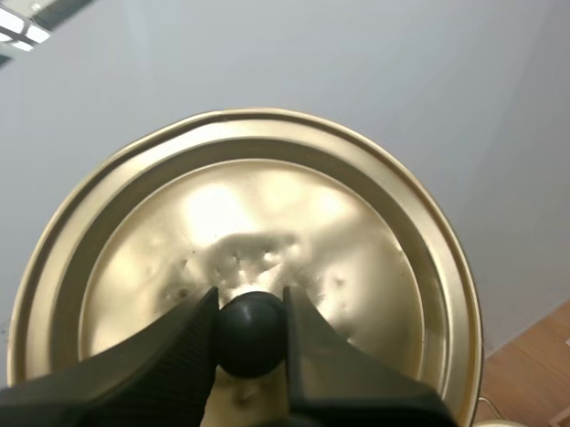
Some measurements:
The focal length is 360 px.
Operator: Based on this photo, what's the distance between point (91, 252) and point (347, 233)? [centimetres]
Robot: About 11 centimetres, straight-line.
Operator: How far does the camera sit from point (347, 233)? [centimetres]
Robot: Somewhere near 16 centimetres.
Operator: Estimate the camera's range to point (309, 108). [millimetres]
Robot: I'd estimate 462 millimetres.
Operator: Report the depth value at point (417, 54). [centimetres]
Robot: Around 46 centimetres.
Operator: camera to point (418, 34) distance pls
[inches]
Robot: Close to 18 inches.
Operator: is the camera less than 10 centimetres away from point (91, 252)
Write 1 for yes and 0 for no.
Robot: 0
